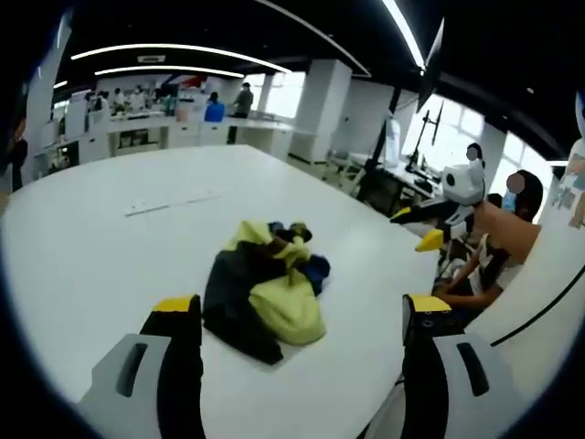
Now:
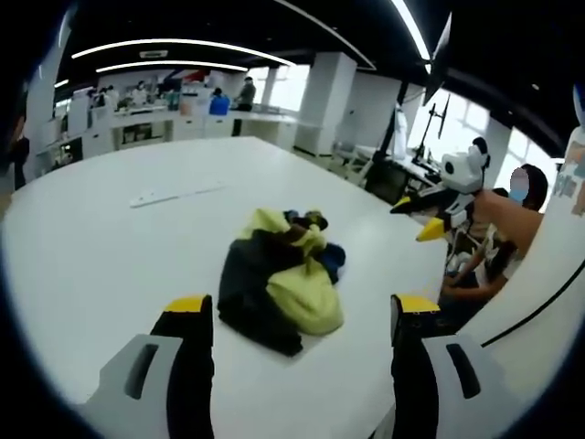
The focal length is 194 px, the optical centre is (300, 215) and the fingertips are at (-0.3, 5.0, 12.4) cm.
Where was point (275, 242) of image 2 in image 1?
[258, 254]
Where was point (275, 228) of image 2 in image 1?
[259, 239]
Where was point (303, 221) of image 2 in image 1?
[286, 234]
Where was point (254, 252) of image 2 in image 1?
[238, 264]
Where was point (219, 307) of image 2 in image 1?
[204, 316]
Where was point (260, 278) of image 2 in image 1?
[243, 289]
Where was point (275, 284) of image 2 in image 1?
[257, 295]
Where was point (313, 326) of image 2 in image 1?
[293, 336]
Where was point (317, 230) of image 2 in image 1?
[301, 242]
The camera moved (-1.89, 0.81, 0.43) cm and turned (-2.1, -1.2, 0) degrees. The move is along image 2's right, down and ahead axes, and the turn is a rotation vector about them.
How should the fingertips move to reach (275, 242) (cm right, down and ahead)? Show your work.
In image 1: (258, 254)
Lens distortion: small
Corrected for the turn = (258, 254) rotated by (2.1, 1.2, 0) degrees = (262, 247)
Disparity in x = 262 - 275 = -13 px
Pixels from centre = 262 - 300 = -38 px
Depth = (focal length * move right - pixels from centre * move ahead) / disparity = (194 * (-1.89) - (-38) * 0.43) / (-13) = (-366.66 - (-16.34)) / (-13) = -350.32 / (-13) = 26.9 cm
Right of the camera = (x - centre x) * depth / focal length = (275 - 300) * 26.9 / 194 = -3.5 cm
Down from the camera = (y - centre y) * depth / focal length = (242 - 215) * 26.9 / 194 = 3.7 cm
Offset = (right, down, depth) - fingertips = (-3.5, 3.7, 26.9) - (-0.3, 5.0, 12.4) = (-3.2, -1.3, 14.5) cm
Between the fingers? no
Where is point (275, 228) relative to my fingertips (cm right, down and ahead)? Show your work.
In image 1: (259, 239)
Lens distortion: small
Corrected for the turn = (259, 239) rotated by (2.1, 1.2, 0) degrees = (263, 232)
Disparity in x = 263 - 275 = -12 px
Pixels from centre = 263 - 300 = -37 px
Depth = (focal length * move right - pixels from centre * move ahead) / disparity = (194 * (-1.89) - (-37) * 0.43) / (-12) = (-366.66 - (-15.91)) / (-12) = -350.75 / (-12) = 29.2 cm
Right of the camera = (x - centre x) * depth / focal length = (275 - 300) * 29.2 / 194 = -3.8 cm
Down from the camera = (y - centre y) * depth / focal length = (228 - 215) * 29.2 / 194 = 2.0 cm
Offset = (right, down, depth) - fingertips = (-3.8, 2.0, 29.2) - (-0.3, 5.0, 12.4) = (-3.5, -3.0, 16.8) cm
Between the fingers? no
